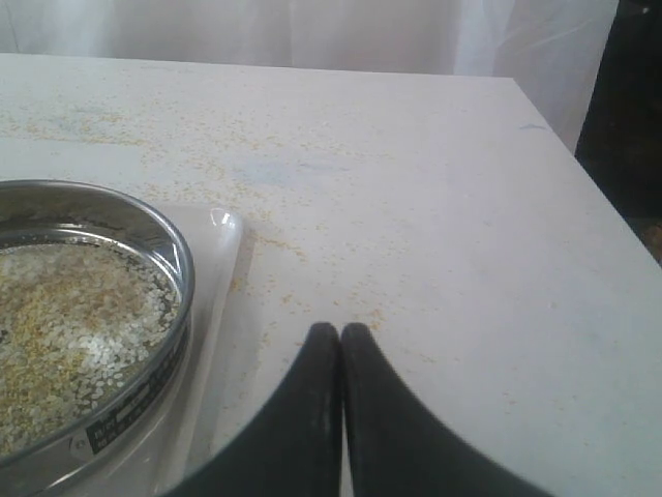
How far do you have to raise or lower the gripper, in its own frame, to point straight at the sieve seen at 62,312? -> down: 8.4 centimeters
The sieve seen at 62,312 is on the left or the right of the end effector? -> left
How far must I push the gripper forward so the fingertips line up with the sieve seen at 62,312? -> approximately 17.7 centimeters
